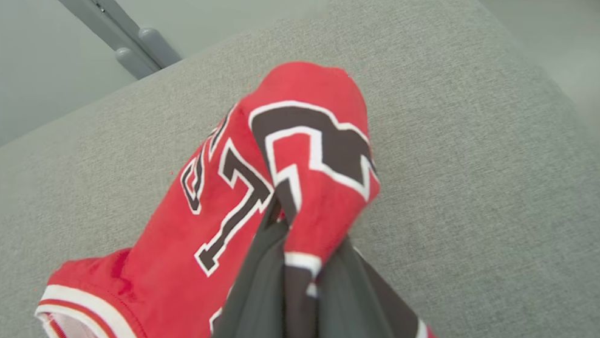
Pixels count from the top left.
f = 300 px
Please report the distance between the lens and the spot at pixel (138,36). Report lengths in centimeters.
About 57.9 centimeters from the camera.
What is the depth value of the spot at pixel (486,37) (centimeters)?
20.3 centimeters from the camera.
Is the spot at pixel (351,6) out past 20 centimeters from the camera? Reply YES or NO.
YES
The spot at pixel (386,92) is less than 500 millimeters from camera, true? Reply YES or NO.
YES
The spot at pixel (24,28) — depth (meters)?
It's 0.486 meters away.
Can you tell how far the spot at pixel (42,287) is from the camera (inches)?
7.8 inches, roughly.
